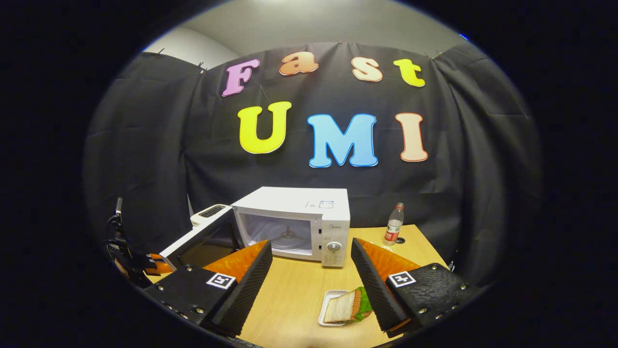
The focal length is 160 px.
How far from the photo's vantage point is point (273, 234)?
1.986 feet

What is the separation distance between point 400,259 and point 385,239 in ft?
1.885

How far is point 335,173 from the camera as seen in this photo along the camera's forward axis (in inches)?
29.76

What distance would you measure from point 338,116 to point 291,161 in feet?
1.148

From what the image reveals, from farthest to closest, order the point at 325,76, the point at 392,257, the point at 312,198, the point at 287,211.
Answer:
the point at 325,76
the point at 312,198
the point at 287,211
the point at 392,257

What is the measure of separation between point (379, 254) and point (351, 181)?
657 mm

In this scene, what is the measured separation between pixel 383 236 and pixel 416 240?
16.8 cm

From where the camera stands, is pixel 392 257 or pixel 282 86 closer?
pixel 392 257

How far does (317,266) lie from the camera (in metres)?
0.467

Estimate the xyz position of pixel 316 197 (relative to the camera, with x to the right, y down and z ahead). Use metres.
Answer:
(0.022, 0.090, 0.575)

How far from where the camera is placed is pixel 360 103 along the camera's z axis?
2.199 ft

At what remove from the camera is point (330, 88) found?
2.202 feet

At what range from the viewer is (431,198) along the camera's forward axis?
2.173 ft

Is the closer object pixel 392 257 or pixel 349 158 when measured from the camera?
pixel 392 257

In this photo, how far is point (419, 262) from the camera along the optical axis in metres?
0.371

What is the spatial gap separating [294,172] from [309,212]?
354mm

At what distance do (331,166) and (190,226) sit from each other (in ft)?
3.210

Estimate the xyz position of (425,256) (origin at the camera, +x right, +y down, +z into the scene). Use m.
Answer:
(0.448, 0.353, 0.389)

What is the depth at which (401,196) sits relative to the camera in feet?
2.317

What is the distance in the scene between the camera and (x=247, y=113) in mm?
723

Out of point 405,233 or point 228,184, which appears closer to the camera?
point 405,233

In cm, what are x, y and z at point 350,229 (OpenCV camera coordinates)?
(19.7, 29.6, 70.8)

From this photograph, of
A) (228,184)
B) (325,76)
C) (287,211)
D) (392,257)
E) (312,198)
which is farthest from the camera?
(228,184)
